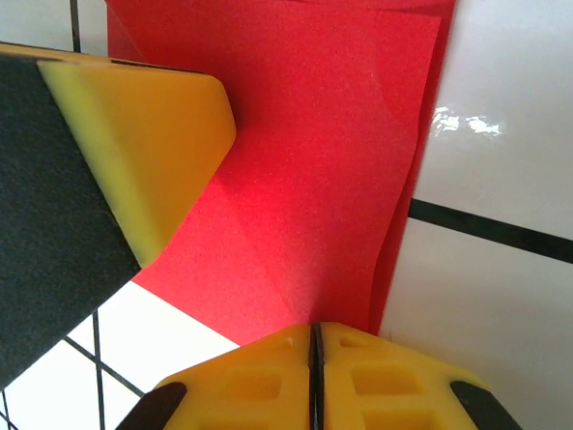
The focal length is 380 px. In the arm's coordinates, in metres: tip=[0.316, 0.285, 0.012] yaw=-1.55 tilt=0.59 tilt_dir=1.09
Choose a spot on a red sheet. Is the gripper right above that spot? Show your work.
Red sheet: pixel (288, 241)
Where the gripper would land: (321, 339)
Gap right in the image ≈ -0.007 m
Gap up in the image ≈ 0.025 m
Image right, in the arm's axes = (cos(yaw), sin(yaw)) = (cos(-1.55), sin(-1.55)) = (0.021, -1.000)
Image up, in the arm's axes = (-sin(yaw), cos(yaw)) = (1.000, 0.021)
Move = gap right * image right + gap up * image up = -0.007 * (0.021, -1.000) + 0.025 * (1.000, 0.021) = (0.025, 0.008) m
Target = tip + move = (0.316, 0.285) + (0.025, 0.008) = (0.341, 0.293) m
Distance to move = sqrt(0.025^2 + 0.008^2) = 0.026 m
Lined up (within 0.02 m)? 0.026 >= 0.02, so no
